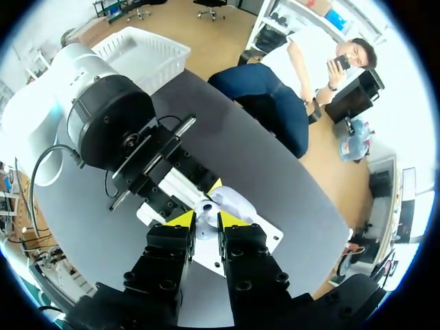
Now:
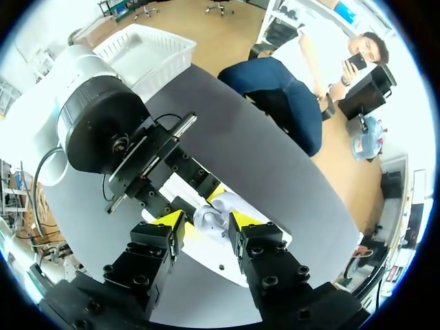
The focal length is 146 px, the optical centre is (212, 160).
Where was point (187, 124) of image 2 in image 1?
[187, 125]
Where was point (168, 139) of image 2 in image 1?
[171, 138]
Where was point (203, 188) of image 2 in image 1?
[203, 183]
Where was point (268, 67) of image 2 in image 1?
[257, 72]
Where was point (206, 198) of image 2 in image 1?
[206, 192]
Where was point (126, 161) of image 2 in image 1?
[130, 158]
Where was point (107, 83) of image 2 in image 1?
[123, 81]
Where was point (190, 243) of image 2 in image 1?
hidden
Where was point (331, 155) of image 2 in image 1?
[318, 158]
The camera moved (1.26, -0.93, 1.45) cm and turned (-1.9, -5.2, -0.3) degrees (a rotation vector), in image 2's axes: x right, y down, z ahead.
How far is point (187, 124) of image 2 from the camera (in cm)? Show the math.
Same point in image 1: (187, 125)
Lens distortion: small
Without the rotation = (187, 125) rotated by (1.9, 5.2, 0.3) degrees = (201, 120)
Parallax in x = 201 − 187 = 14 px
Pixels from centre = 201 − 212 = -11 px
Depth = (focal length × move right − pixels from centre × move ahead) ÷ parallax = (146 × 1.26 − (-11) × 1.45) ÷ 14 = (183.96 − (-15.95)) ÷ 14 = 199.91 ÷ 14 = 14.3 cm
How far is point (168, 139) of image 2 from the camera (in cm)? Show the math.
Same point in image 1: (171, 138)
Lens distortion: small
Without the rotation = (171, 138) rotated by (1.9, 5.2, 0.3) degrees = (185, 133)
Parallax in x = 185 − 168 = 17 px
Pixels from centre = 185 − 212 = -27 px
Depth = (focal length × move right − pixels from centre × move ahead) ÷ parallax = (146 × 1.26 − (-27) × 1.45) ÷ 17 = (183.96 − (-39.15)) ÷ 17 = 223.11 ÷ 17 = 13.1 cm
